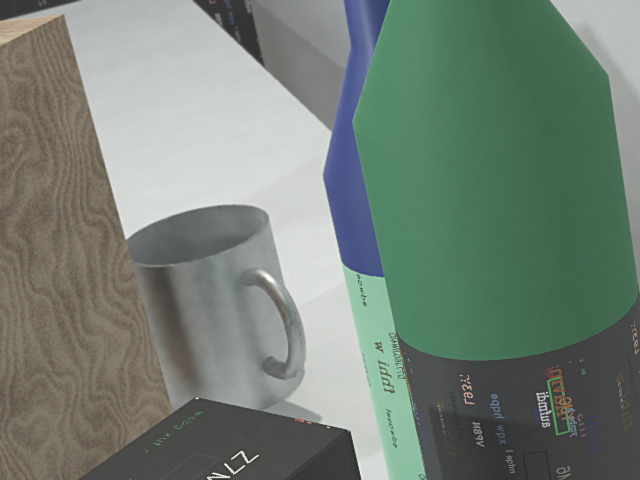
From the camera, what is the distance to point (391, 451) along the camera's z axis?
64.3 centimetres

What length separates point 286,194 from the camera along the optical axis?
3.856 ft

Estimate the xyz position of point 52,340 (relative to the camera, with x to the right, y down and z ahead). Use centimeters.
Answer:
(-12.9, 4.8, 72.5)

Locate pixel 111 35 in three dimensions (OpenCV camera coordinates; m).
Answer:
(-0.257, -0.252, 1.859)

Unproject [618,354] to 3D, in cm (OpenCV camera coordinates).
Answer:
(10.2, 3.9, 51.3)

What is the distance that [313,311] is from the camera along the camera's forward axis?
3.139 feet

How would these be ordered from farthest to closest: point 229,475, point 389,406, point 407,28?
point 389,406 > point 407,28 > point 229,475

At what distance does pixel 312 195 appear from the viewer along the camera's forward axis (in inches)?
45.70

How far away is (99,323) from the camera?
75.7cm

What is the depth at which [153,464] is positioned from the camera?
0.458 meters

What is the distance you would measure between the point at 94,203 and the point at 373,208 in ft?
0.895

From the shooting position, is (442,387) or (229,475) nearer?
(229,475)

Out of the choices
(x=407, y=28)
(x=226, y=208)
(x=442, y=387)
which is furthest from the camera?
(x=226, y=208)

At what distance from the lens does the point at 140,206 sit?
1.222 metres

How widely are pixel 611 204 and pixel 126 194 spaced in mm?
802

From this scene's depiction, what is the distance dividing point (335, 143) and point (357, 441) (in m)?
0.238

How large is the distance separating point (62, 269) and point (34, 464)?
3.72 inches

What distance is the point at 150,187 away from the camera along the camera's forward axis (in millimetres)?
1263

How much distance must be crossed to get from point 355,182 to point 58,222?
0.653 feet

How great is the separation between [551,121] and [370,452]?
0.339m

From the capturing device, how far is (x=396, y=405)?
2.050ft

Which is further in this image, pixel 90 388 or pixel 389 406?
pixel 90 388

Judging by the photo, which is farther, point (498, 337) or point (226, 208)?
point (226, 208)
